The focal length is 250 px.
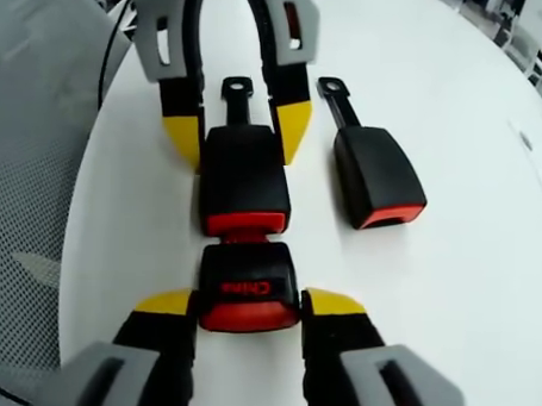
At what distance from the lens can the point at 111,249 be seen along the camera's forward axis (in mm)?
141

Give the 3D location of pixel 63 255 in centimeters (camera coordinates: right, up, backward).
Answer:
(-14.5, -4.2, -13.2)

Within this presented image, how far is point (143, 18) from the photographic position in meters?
0.09

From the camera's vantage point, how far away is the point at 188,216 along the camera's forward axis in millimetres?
158

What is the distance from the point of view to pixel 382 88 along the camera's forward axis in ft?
0.79

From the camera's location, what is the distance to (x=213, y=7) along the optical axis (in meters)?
0.32

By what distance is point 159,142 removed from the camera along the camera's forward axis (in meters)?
0.18

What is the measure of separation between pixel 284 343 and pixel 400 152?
143 mm

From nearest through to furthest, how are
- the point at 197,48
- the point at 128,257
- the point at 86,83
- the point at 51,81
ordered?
1. the point at 197,48
2. the point at 128,257
3. the point at 51,81
4. the point at 86,83

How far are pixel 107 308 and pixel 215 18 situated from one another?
0.39m

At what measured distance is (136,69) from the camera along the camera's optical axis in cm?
22.6

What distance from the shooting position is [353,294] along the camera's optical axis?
14.5 cm

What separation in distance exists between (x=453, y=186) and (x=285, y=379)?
207mm

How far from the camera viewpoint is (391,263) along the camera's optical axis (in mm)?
156

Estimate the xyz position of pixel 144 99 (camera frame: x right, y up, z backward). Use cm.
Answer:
(-11.9, 9.8, -20.4)

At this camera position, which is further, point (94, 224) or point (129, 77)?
point (129, 77)

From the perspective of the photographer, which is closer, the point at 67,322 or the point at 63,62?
the point at 67,322

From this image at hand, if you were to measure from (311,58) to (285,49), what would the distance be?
1.6cm

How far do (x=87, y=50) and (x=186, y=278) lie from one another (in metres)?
0.28

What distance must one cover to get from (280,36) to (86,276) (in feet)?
0.62

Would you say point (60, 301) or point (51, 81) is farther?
point (51, 81)

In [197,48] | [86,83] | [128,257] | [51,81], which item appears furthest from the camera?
[86,83]

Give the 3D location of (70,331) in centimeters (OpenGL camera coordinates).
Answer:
(-12.6, -9.0, -11.1)
